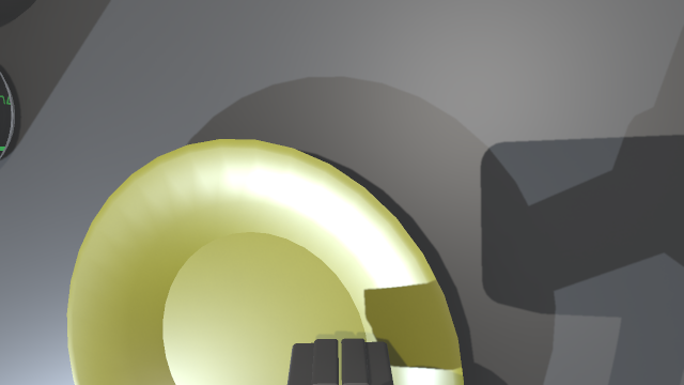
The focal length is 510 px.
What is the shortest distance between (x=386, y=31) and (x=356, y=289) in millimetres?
85

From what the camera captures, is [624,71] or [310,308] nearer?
[624,71]

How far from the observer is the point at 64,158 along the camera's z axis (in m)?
0.216

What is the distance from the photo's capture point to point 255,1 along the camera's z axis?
180 millimetres

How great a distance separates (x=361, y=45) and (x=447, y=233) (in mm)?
67

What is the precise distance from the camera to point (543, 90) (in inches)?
5.96

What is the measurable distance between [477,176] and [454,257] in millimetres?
27

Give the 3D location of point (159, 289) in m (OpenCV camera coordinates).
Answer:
(-0.070, 0.037, 0.197)

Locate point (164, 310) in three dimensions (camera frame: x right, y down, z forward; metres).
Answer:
(-0.069, 0.046, 0.200)

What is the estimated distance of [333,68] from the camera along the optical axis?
0.173m

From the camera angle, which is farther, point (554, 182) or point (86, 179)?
point (86, 179)

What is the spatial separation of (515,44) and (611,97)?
31mm

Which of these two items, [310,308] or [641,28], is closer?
[641,28]

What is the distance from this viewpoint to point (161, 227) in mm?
188

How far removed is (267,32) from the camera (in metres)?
0.180

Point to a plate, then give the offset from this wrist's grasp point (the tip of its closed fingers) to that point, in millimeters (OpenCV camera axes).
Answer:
(248, 274), offset (-33, -23, 23)

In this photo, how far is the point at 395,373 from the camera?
16.4 cm

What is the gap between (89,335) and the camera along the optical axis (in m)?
0.197
